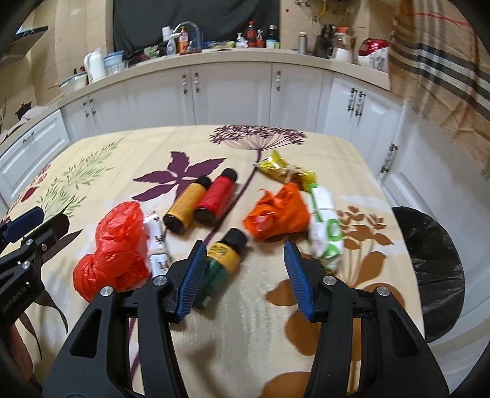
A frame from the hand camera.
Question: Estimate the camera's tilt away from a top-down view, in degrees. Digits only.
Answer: 46

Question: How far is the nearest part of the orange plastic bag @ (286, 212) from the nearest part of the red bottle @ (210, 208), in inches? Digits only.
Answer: 1.1

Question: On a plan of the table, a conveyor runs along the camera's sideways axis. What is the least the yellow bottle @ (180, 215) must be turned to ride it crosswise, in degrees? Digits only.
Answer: 24

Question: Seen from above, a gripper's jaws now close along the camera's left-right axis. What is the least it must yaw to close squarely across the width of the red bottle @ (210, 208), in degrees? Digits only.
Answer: 23

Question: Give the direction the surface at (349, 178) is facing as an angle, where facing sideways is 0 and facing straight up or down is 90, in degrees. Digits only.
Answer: 90

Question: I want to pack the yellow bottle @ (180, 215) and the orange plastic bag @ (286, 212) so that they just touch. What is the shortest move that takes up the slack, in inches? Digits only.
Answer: 1.9

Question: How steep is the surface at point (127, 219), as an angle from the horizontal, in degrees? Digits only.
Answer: 24

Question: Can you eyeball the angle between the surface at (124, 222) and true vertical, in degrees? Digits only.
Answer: 68

